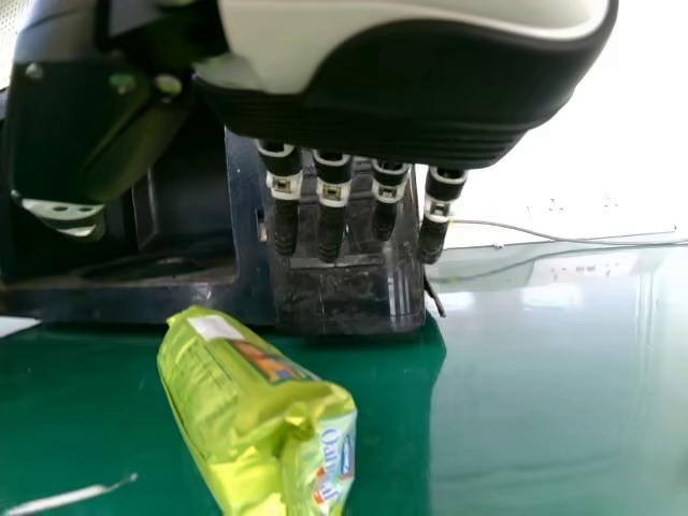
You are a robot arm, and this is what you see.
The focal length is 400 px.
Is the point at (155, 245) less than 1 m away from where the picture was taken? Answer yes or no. Yes
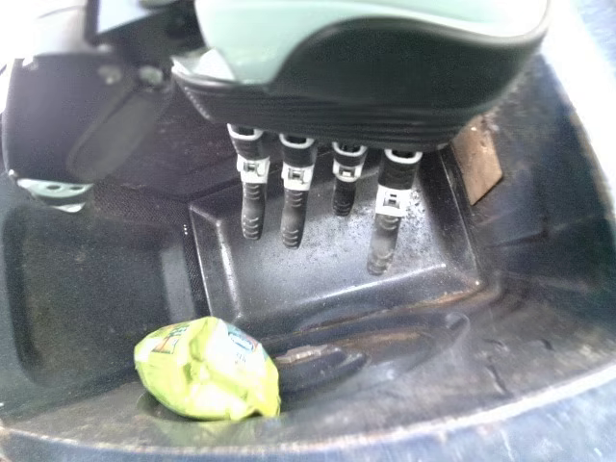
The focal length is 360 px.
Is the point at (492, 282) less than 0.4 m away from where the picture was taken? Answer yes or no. Yes
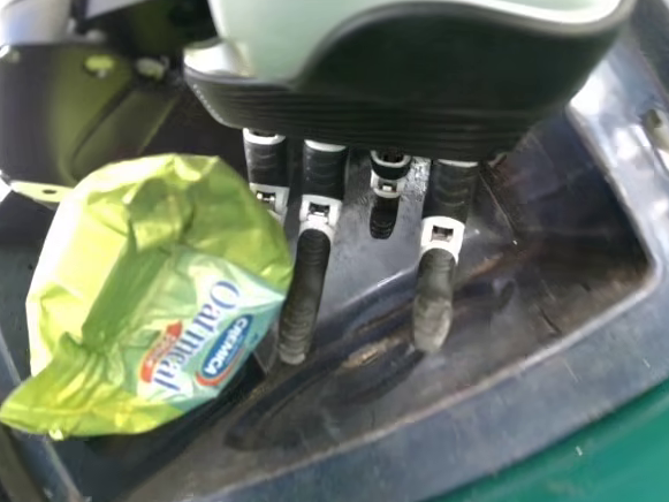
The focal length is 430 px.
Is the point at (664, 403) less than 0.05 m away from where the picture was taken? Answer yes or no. No
